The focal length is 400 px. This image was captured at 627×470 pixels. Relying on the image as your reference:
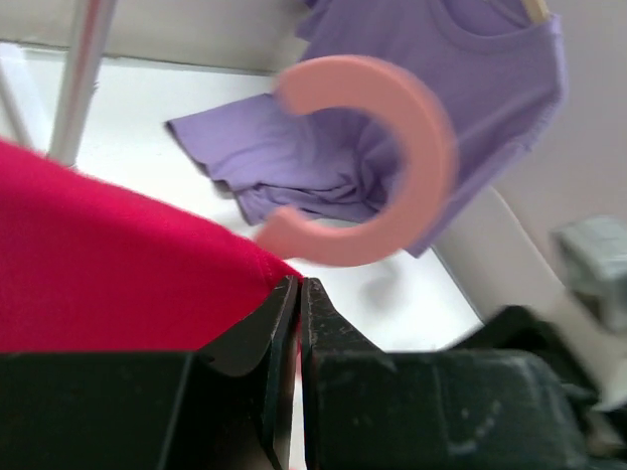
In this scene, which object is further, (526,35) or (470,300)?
(470,300)

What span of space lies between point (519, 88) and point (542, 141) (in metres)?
0.25

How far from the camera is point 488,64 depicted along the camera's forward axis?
48.8 centimetres

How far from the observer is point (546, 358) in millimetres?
178

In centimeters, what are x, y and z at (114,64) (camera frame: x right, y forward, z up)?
(-29.1, 57.4, 24.8)

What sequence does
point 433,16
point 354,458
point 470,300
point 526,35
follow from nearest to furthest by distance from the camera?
point 354,458 < point 526,35 < point 433,16 < point 470,300

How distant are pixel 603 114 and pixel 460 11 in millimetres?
285

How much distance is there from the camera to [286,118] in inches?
28.41

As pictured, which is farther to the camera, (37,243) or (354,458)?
(37,243)

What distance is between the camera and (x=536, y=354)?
185 mm

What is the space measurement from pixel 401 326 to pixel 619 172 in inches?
16.17

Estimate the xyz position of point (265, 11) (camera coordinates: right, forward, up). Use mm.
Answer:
(-85, 691, 391)

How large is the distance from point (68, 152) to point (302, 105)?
34.4cm

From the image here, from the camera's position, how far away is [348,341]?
0.08 meters

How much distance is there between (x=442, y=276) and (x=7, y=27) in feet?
2.49

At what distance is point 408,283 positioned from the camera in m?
0.68

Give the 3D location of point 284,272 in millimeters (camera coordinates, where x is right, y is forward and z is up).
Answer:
(-12, 158, -15)

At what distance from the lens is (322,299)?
0.12m

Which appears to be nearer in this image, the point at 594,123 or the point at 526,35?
the point at 526,35

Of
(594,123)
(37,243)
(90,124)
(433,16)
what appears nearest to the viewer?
(37,243)

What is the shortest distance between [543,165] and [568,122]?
0.247 feet

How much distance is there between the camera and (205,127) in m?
0.60

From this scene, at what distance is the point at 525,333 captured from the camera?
19.3 centimetres
